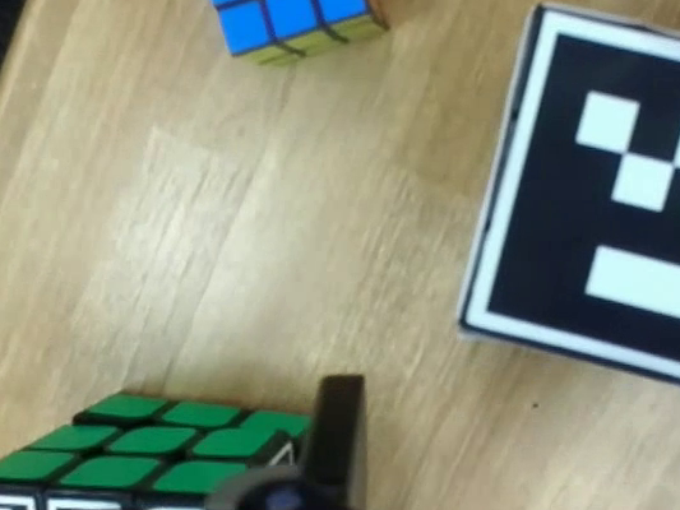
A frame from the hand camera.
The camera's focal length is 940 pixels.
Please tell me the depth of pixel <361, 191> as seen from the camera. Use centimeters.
Approximately 21.5 centimeters.
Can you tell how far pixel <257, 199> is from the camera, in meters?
I'd estimate 0.221 meters.
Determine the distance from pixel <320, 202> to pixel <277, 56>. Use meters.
Best guess: 0.035 meters.
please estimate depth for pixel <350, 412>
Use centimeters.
Somewhere near 14.0 centimeters.
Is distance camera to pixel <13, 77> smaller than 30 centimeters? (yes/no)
Yes
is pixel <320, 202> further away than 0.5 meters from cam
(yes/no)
No
